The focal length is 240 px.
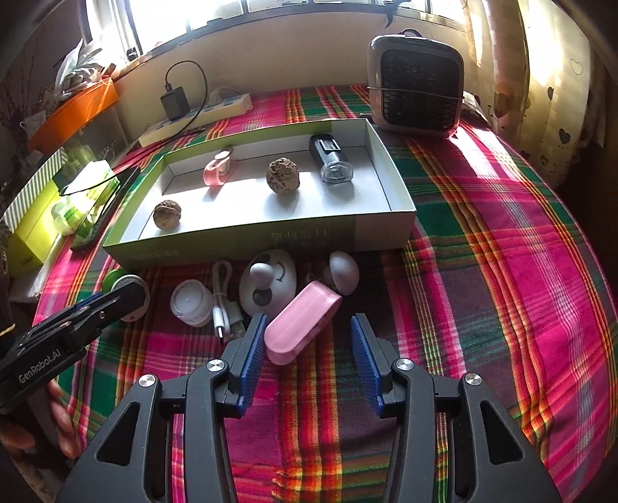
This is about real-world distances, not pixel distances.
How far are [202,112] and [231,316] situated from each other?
414 mm

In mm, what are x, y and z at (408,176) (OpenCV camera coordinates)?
(96, -79, 203)

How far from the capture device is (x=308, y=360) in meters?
0.121

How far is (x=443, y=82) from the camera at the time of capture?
0.176 metres

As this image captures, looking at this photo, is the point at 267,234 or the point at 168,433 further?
the point at 267,234

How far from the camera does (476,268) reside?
13.8cm

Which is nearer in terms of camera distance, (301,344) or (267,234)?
(301,344)

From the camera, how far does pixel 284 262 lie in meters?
0.134

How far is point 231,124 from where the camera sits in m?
0.344

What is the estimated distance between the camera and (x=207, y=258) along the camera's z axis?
15.8cm

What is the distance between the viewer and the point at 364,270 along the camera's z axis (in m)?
0.150

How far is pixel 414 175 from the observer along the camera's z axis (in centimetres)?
20.3

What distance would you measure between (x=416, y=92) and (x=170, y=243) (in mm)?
283

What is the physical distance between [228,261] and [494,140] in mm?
411

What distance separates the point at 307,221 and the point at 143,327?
0.143m

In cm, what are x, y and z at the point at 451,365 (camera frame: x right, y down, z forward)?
(8.1, 5.9, 10.6)

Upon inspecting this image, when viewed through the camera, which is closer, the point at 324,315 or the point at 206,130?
the point at 324,315

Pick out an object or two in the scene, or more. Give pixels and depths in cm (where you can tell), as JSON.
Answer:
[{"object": "white dome", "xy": [343, 271], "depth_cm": 12.5}, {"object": "white cable", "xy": [222, 306]}, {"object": "white jar", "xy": [192, 303], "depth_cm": 13.0}, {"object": "plaid cloth", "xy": [502, 271], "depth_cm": 13.3}, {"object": "power strip", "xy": [197, 118], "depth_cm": 35.9}, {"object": "small heater", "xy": [415, 87], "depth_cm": 19.3}]
